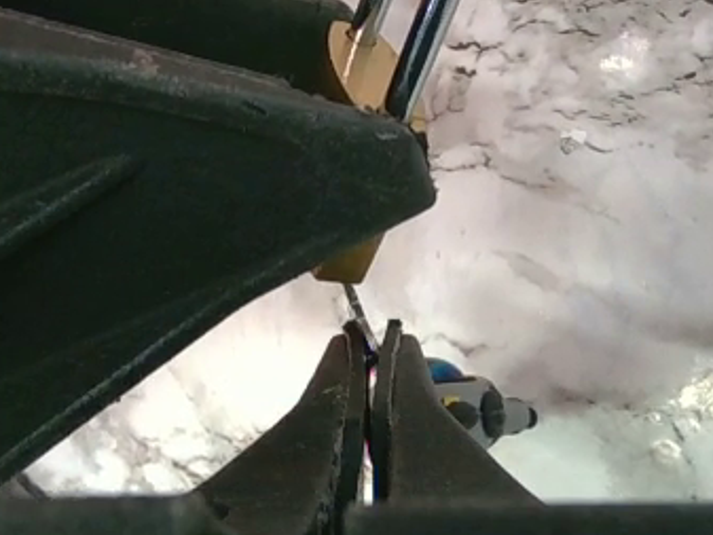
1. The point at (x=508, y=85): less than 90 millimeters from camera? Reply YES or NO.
NO
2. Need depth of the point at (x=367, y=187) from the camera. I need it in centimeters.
approximately 10.1 centimeters
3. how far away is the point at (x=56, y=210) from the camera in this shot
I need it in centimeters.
approximately 9.0 centimeters
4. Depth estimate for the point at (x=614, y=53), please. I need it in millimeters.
approximately 181 millimeters
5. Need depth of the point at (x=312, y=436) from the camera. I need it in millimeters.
approximately 100 millimeters
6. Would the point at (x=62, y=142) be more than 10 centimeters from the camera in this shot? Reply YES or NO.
NO
